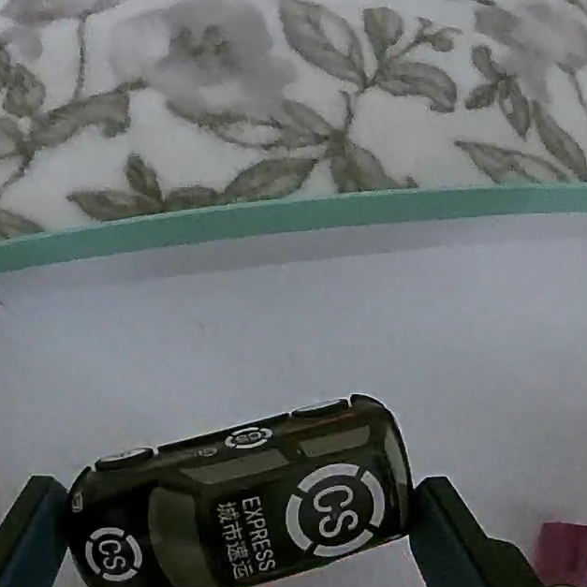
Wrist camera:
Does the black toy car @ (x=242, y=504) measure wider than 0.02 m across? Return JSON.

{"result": true}

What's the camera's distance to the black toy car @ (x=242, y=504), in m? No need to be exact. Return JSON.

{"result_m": 0.10}

